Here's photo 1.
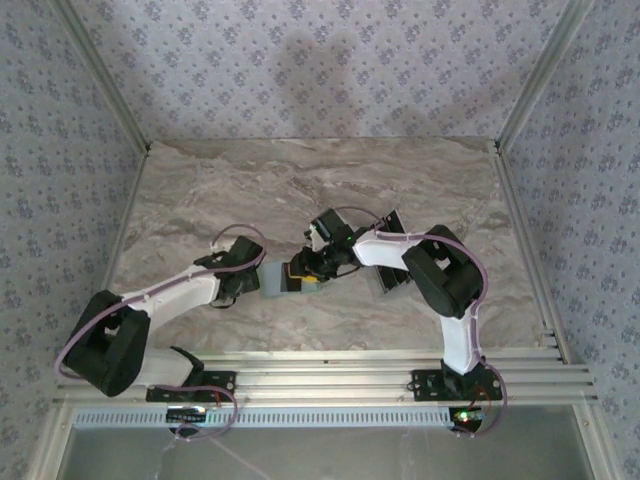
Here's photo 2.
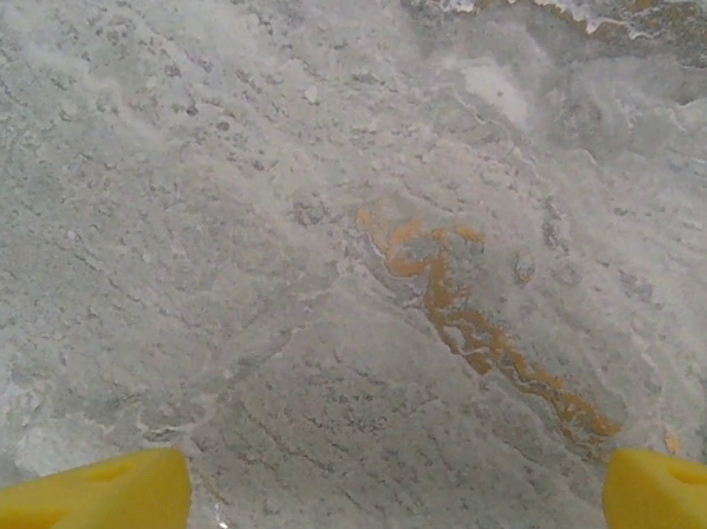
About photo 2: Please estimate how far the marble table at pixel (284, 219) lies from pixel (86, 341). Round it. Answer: Roughly 5 cm.
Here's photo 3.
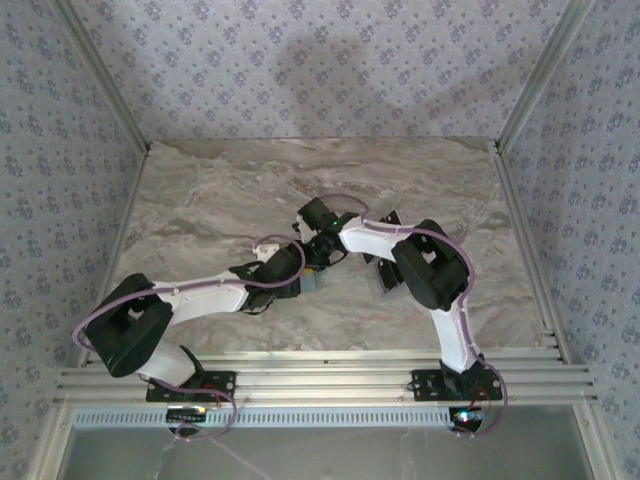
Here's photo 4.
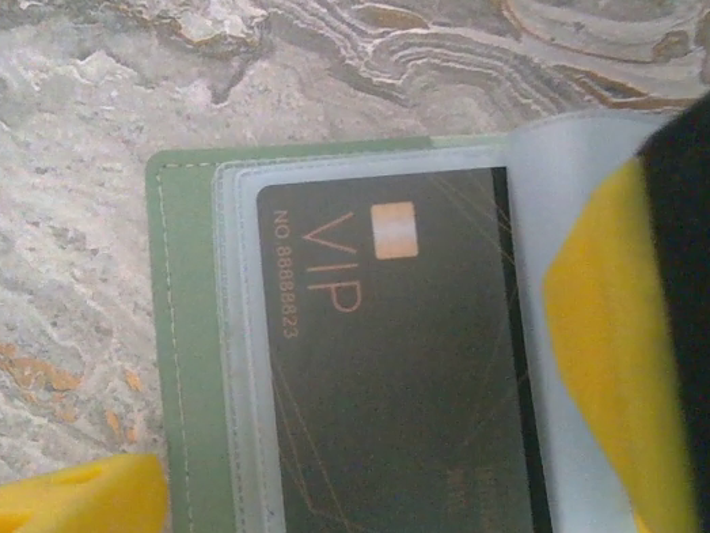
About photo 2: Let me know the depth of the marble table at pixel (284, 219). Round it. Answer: 12 cm from the camera.
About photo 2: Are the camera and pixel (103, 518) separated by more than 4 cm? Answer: yes
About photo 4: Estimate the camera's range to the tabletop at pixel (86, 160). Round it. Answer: It's about 12 cm away.
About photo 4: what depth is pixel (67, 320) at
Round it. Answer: I'd estimate 11 cm.
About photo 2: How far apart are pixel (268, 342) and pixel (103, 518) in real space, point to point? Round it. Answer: About 5 cm apart.
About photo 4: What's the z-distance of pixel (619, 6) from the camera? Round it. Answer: I'd say 12 cm.
